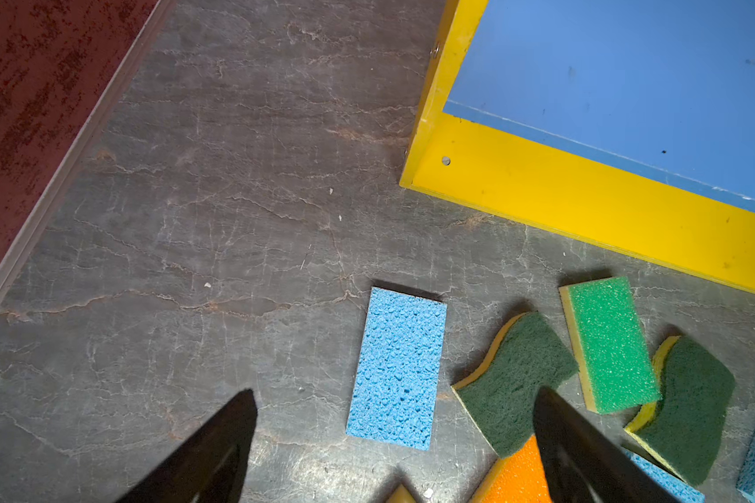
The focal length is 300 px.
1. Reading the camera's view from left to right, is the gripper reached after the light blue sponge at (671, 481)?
No
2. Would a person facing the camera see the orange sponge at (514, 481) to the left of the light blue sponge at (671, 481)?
No
